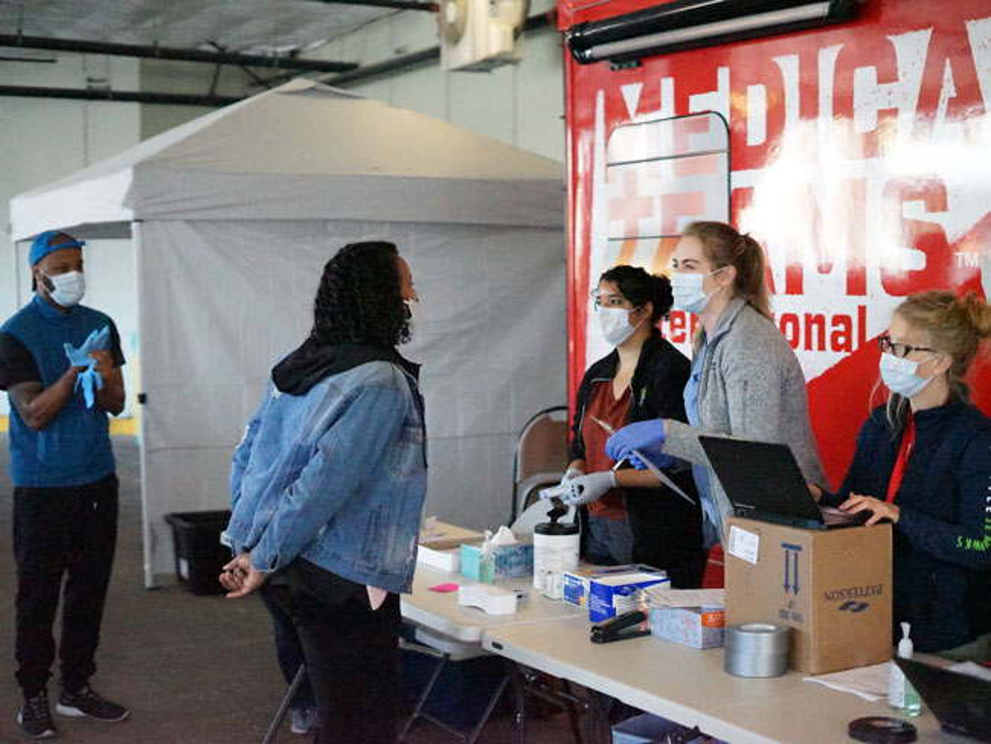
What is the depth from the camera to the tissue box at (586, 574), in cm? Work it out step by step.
Opposite edges: (563, 600), (659, 570)
Physical size across the view: about 25.0 cm
Apparent size = sqrt((659 - 563)^2 + (600 - 570)^2) = 101 px
Focal length: about 1210 px
Depth = focal length * physical size / apparent size = 1210 * 25.0 / 101 = 299.5 cm
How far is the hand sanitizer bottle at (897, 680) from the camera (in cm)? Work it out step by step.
Opposite edges: (900, 623), (913, 716)
Physical size across the view: about 16.9 cm
Apparent size = sqrt((913 - 900)^2 + (716 - 623)^2) = 94 px
Depth = focal length * physical size / apparent size = 1210 * 16.9 / 94 = 217.5 cm
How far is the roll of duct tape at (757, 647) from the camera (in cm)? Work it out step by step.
Opposite edges: (724, 650), (791, 650)
Physical size across the view: about 13.2 cm
Apparent size = 791 - 724 = 67 px
Depth = focal length * physical size / apparent size = 1210 * 13.2 / 67 = 238.4 cm
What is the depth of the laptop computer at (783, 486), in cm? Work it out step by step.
Opposite edges: (699, 436), (864, 523)
Physical size across the view: about 37.9 cm
Apparent size = sqrt((864 - 699)^2 + (523 - 436)^2) = 187 px
Depth = focal length * physical size / apparent size = 1210 * 37.9 / 187 = 245.2 cm
